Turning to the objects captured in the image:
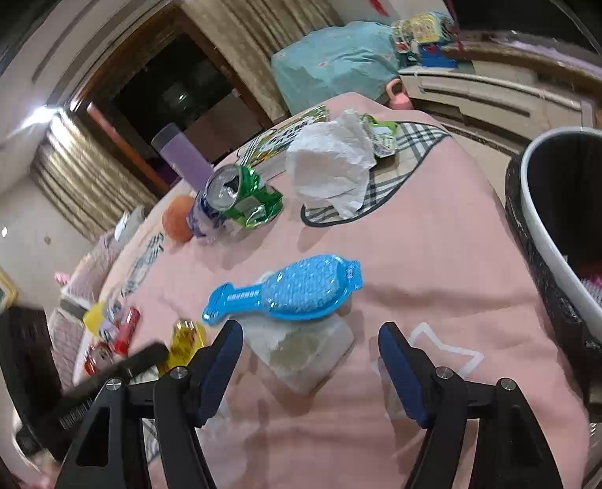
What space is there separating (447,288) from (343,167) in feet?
0.442

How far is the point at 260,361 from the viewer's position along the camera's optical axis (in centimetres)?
16.2

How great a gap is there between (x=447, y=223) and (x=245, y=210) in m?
0.226

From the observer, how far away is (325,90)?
1326 mm

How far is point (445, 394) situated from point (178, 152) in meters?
0.533

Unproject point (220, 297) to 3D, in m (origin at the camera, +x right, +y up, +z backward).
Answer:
(-0.057, -0.037, -0.163)

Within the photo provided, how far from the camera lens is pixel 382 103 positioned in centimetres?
135.5

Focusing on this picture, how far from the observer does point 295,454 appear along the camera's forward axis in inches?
3.96

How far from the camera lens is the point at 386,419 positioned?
0.093m

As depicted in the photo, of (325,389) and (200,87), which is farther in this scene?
(200,87)

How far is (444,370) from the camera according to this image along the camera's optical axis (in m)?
0.068

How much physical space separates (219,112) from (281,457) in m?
3.911

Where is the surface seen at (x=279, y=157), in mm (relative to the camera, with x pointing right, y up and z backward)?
(-34, 135, -360)

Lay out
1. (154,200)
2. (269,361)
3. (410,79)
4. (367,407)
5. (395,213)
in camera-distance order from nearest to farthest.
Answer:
1. (367,407)
2. (269,361)
3. (395,213)
4. (410,79)
5. (154,200)

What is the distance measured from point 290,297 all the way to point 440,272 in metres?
0.090

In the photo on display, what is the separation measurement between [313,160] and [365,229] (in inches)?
2.88

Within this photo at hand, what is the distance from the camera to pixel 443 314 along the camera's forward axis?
0.113 metres

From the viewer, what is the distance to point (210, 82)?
2.793 metres

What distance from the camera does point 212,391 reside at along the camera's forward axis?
0.239 ft

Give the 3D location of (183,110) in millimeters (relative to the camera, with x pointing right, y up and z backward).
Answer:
(-1757, 2039, -2934)

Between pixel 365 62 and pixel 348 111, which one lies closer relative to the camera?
pixel 348 111

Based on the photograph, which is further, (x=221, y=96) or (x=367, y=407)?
(x=221, y=96)

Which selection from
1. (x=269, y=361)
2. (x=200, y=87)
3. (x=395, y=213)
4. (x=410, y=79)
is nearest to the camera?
(x=269, y=361)
